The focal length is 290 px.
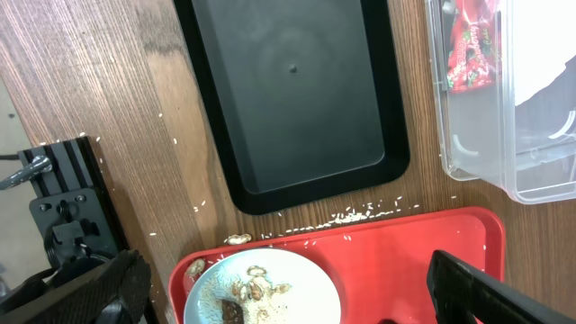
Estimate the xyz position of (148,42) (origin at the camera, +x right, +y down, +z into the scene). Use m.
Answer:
(-0.144, -0.122, 0.295)

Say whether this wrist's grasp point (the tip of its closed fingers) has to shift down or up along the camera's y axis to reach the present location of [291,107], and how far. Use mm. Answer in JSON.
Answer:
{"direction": "up", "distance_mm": 94}

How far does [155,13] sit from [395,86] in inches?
10.29

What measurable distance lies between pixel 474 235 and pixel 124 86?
44.7cm

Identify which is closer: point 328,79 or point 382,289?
point 328,79

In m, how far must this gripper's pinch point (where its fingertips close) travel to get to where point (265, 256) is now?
0.261

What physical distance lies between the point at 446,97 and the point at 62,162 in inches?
16.53

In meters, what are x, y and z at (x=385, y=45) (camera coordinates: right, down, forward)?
(0.103, -0.126, 0.312)

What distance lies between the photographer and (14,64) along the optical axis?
0.289 metres

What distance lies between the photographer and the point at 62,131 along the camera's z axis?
1.002 feet

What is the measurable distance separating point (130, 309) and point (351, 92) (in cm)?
28.8

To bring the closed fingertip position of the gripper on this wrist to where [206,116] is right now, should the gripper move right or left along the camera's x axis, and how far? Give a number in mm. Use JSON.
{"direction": "left", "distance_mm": 88}

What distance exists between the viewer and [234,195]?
0.327m

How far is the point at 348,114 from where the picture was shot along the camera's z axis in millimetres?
325

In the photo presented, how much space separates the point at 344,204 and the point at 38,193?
0.333 meters

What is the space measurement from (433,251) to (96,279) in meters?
0.384

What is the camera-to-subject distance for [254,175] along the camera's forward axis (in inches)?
12.98

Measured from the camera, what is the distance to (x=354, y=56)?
1.026ft

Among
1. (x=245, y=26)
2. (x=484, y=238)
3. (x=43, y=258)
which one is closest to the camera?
(x=245, y=26)

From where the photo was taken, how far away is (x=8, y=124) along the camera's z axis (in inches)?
11.80

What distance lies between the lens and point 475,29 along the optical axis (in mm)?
277

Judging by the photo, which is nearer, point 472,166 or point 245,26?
point 245,26

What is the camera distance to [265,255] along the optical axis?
1.127ft

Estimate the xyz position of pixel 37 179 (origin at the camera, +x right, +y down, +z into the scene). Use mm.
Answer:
(-264, 18, 303)

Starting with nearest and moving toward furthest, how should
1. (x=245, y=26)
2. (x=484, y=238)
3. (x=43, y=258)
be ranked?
(x=245, y=26) < (x=43, y=258) < (x=484, y=238)

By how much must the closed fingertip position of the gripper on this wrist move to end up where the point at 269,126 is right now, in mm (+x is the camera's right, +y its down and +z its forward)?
(-21, -73, 225)

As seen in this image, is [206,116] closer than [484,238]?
Yes
